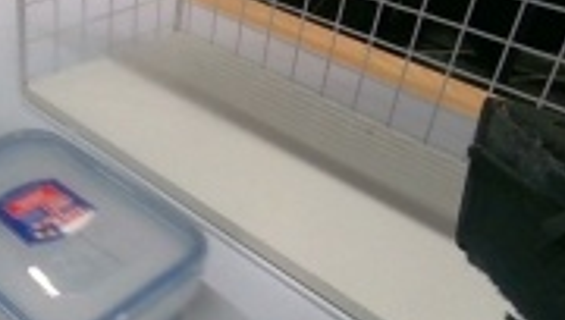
<question>What distance is the point at x=174, y=261 from the camera at in centimeters?</question>
<answer>27.5cm</answer>
<question>Determine the additional camera distance of the point at x=139, y=80 over the point at x=312, y=196. (in centimeters)</question>
<answer>7.6cm</answer>
<question>Estimate the distance from the camera to the point at x=117, y=246. (in centimeters)</question>
<answer>27.4cm</answer>
<question>In terms of distance to the camera, which is greater: the point at x=167, y=149 or the point at x=337, y=89?</question>
<answer>the point at x=337, y=89</answer>
<question>Length of the straight line joining the point at x=167, y=149 and the point at x=174, y=261 in centimeters?</question>
<answer>13.8cm</answer>
